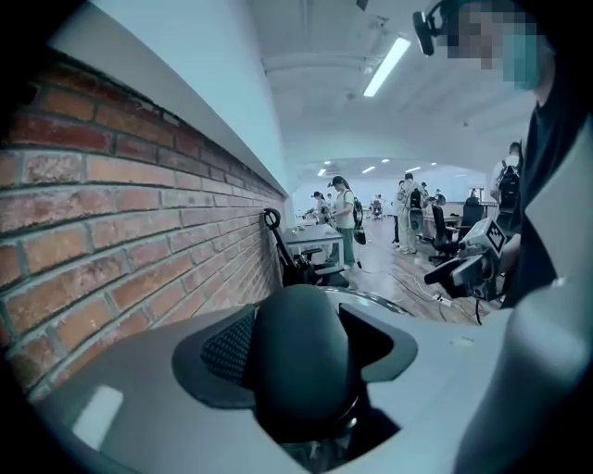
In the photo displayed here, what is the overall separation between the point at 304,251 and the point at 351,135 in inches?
106.64

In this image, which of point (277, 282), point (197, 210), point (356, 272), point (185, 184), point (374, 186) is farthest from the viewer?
point (374, 186)

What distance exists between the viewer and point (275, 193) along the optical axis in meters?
1.934

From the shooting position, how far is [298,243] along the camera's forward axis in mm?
1634

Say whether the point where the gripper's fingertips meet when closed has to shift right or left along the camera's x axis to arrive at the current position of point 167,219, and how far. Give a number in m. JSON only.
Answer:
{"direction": "left", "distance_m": 0.328}

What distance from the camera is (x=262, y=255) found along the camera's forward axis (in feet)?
3.391

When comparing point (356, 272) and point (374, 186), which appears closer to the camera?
point (356, 272)

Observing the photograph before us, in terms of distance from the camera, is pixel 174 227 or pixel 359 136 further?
pixel 359 136

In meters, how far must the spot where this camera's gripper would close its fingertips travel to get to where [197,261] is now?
0.406

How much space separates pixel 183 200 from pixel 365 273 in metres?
2.477

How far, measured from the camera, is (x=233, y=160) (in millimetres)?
678

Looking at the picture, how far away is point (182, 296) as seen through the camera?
0.958 feet

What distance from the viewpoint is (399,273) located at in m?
1.972

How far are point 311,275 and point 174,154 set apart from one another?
1104 millimetres

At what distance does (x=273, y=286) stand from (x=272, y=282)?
0.161 ft

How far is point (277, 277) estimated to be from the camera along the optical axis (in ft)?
4.712

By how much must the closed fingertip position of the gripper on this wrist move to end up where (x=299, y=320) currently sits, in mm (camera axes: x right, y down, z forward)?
(-5, 5, -22)

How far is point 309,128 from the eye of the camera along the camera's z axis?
2.512m

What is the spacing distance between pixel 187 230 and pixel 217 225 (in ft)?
0.526

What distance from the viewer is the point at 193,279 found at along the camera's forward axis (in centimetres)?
34.3

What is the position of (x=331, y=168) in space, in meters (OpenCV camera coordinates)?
(1.345, -2.575, 4.875)

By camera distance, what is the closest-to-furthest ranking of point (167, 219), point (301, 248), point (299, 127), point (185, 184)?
point (167, 219) < point (185, 184) < point (301, 248) < point (299, 127)

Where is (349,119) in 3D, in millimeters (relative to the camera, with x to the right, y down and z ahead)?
(1170, -2536, 2381)

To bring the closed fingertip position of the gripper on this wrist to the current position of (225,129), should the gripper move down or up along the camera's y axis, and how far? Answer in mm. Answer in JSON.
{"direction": "up", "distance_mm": 412}

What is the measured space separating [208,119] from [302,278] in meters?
1.127

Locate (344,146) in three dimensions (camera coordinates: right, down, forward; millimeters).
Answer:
(1017, -1893, 2538)

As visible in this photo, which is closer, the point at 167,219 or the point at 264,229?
the point at 167,219
